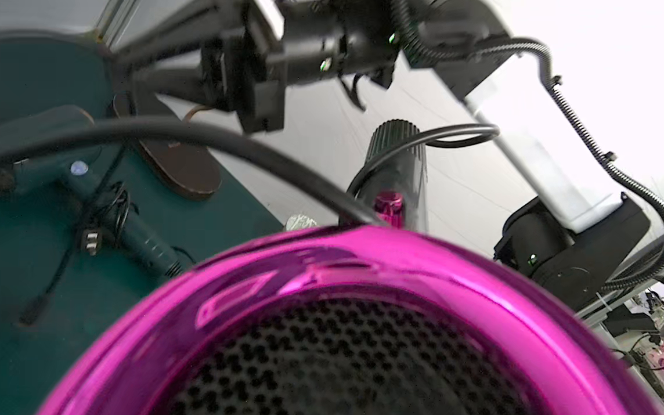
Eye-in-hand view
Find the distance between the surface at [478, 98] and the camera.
11.6 inches

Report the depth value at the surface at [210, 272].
2.8 inches

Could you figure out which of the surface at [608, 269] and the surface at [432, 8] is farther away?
the surface at [608, 269]

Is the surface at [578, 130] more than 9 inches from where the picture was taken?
yes

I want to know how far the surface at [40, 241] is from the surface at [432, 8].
18.0 inches

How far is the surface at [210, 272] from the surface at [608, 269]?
16.7 inches

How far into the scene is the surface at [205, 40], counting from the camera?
9.3 inches

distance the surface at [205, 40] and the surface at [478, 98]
7.9 inches

